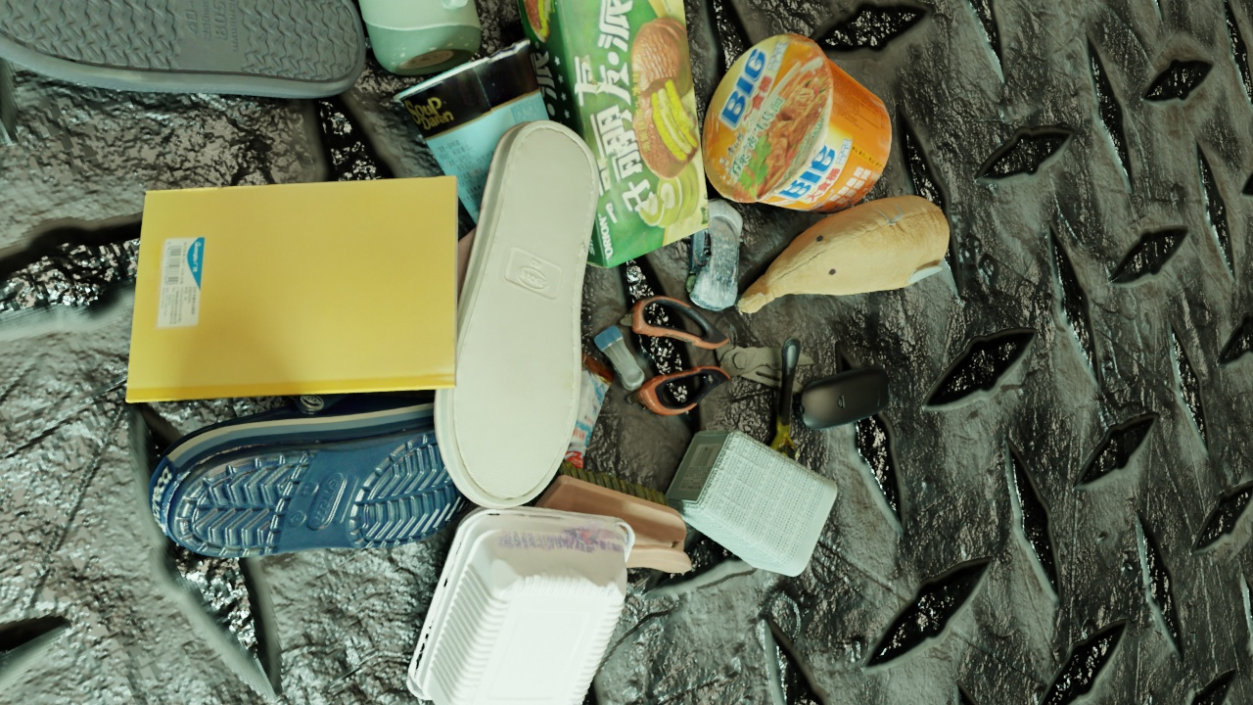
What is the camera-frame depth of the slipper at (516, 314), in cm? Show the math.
Opposite edges: (570, 131), (482, 507)
Physical size across the view ≈ 27.0 cm
Size in pixels = √((570 − 482)² + (507 − 131)²) = 386 px
Focal length ≈ 900 px
Depth = focal length × physical size / size in pixels = 900 × 27.0 / 386 = 63.0 cm
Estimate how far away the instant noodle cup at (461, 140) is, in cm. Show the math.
Opposite edges: (396, 94), (477, 220)
Physical size across the view ≈ 11.4 cm
Size in pixels = √((477 − 396)² + (220 − 94)²) = 150 px
Depth = focal length × physical size / size in pixels = 900 × 11.4 / 150 = 68.4 cm
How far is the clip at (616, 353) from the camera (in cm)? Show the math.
Opposite edges: (603, 329), (640, 385)
Physical size across the view ≈ 5.7 cm
Size in pixels = √((640 − 603)² + (385 − 329)²) = 67 px
Depth = focal length × physical size / size in pixels = 900 × 5.7 / 67 = 76.6 cm
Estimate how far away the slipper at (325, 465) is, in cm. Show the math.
Opposite edges: (151, 512), (460, 491)
Physical size across the view ≈ 21.0 cm
Size in pixels = √((460 − 151)² + (512 − 491)²) = 310 px
Depth = focal length × physical size / size in pixels = 900 × 21.0 / 310 = 61.0 cm
